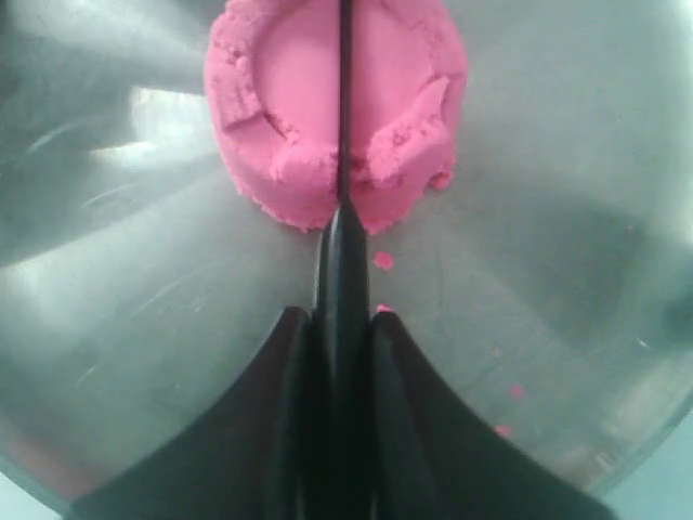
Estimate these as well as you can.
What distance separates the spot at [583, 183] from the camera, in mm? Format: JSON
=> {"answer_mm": 162}
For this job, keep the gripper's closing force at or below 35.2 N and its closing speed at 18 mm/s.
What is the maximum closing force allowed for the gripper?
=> 35.2 N
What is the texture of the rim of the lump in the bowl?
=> Rough and crumbly
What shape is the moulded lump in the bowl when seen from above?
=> It is roughly round, with a raised rim.
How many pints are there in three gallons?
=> There are 24 pints in three gallons.
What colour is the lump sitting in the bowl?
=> Bright pink
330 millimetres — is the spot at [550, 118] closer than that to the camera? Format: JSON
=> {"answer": true}
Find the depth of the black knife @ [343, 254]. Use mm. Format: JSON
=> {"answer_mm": 121}
